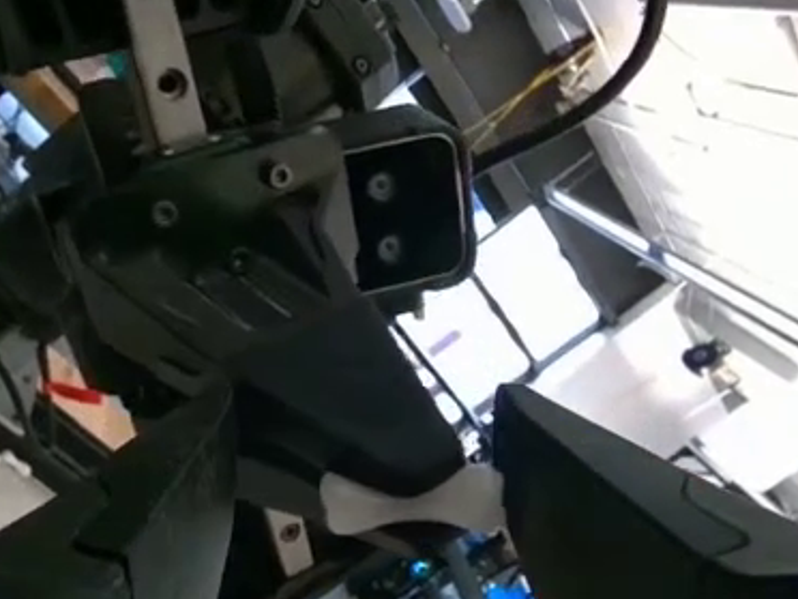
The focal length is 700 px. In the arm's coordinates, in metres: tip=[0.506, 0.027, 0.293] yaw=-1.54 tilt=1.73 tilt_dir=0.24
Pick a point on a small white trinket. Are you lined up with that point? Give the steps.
Small white trinket: at (389, 501)
Spot straight below the gripper: (383, 424)
Error right in the picture ≈ 0.006 m
Error up in the picture ≈ -0.011 m
Picture right, in the arm's axes = (cos(yaw), sin(yaw)) = (cos(-1.54), sin(-1.54)) = (0.031, -1.000)
Picture up, in the arm's axes = (-sin(yaw), cos(yaw)) = (1.000, 0.031)
Move = error right × picture right + error up × picture up = 0.006 × (0.031, -1.000) + (-0.011) × (1.000, 0.031) = (-0.011, -0.006) m
Target = tip + move = (0.506, 0.027) + (-0.011, -0.006) = (0.495, 0.021) m
Distance to move = √((-0.011)² + (-0.006)²) = 0.013 m
Lined up (within 0.02 m)? 0.013 < 0.02, so yes
